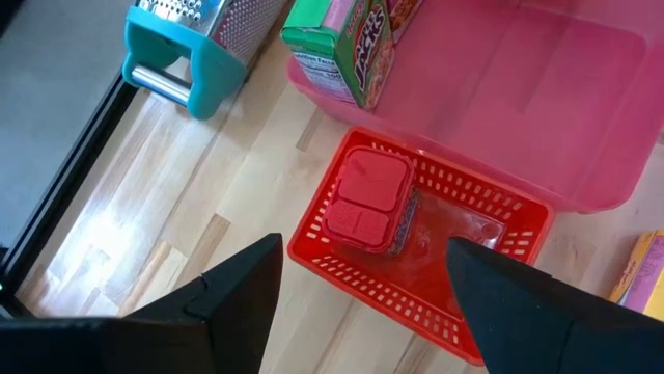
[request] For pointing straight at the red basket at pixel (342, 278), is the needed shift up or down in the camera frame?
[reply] down
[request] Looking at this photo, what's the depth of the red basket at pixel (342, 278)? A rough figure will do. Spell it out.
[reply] twenty-four centimetres
